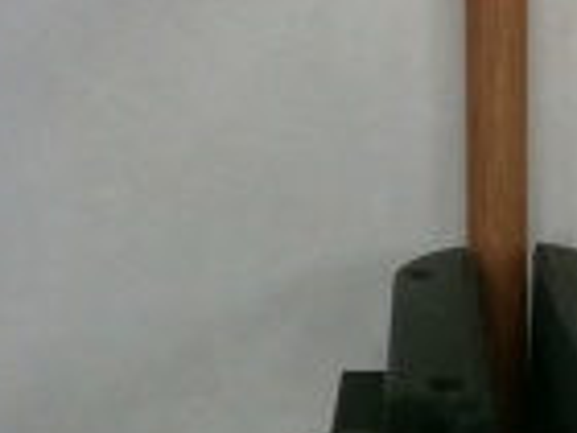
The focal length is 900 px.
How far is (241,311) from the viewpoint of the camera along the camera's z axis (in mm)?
111

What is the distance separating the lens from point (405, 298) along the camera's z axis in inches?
3.35

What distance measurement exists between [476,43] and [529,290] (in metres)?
0.033

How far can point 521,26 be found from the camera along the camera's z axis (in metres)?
0.107

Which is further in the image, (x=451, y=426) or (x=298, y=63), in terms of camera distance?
(x=298, y=63)

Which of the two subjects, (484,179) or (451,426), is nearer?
(451,426)

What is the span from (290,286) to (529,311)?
0.103 feet

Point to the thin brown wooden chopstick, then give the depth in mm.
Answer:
[496,14], 107 mm

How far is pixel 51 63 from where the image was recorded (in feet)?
0.377

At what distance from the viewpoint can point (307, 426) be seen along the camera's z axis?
0.109 metres

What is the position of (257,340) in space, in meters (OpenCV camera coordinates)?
(-0.003, 0.015, 0.110)

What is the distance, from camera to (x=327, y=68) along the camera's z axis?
112mm

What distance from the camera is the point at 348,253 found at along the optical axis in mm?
110

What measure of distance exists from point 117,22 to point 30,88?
0.013m

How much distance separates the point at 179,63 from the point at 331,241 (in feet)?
0.093

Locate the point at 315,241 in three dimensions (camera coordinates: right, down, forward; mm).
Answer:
(4, 3, 110)

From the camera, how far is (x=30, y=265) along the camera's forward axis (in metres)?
0.114
